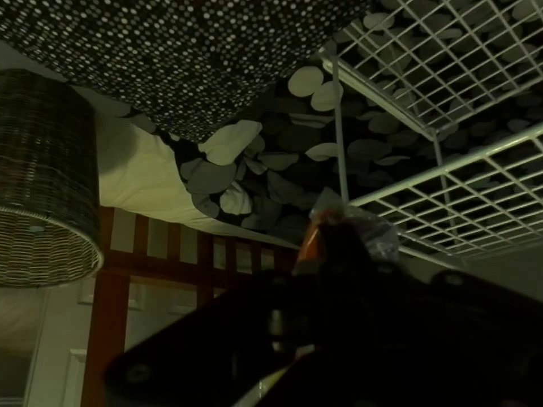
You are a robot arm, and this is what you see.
Give the 3D distance separating the surface at x=130, y=304 and the rack at pixel x=499, y=146. (Unit: cm) Answer: 102.0
Give the depth of the surface at x=76, y=308 relative to the camera. (Unit: cm) Answer: 134.7
Can you tell how much farther the camera is from the surface at x=248, y=112 than from the rack at pixel x=499, y=146, in cm? Answer: 39.5
